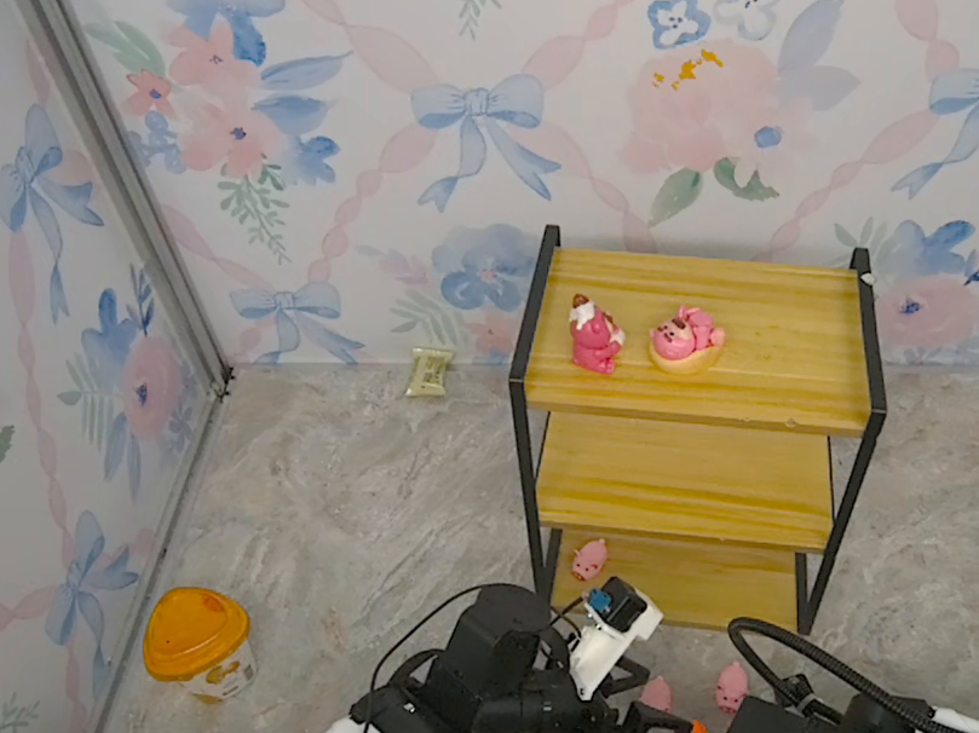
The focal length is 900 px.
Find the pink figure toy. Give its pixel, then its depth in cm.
(597, 340), 71.7 cm
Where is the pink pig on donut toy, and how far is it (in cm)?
(683, 344), 72.8 cm
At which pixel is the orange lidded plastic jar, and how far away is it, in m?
(197, 638), 0.853 m
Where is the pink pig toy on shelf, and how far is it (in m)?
(587, 559), 1.002 m
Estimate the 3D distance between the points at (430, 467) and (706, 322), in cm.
50.5
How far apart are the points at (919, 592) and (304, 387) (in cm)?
81.8
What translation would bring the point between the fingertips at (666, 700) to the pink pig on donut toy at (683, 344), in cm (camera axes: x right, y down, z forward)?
0.9, -30.3, -5.9
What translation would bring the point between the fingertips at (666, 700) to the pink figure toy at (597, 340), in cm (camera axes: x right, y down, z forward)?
-6.0, -30.4, -6.9
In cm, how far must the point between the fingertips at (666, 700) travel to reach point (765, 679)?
8.8
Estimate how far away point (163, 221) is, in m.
1.074
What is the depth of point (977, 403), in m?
1.196
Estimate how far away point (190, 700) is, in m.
0.929
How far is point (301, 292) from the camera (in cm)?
116.7
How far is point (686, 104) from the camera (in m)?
0.968
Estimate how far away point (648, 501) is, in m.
0.871
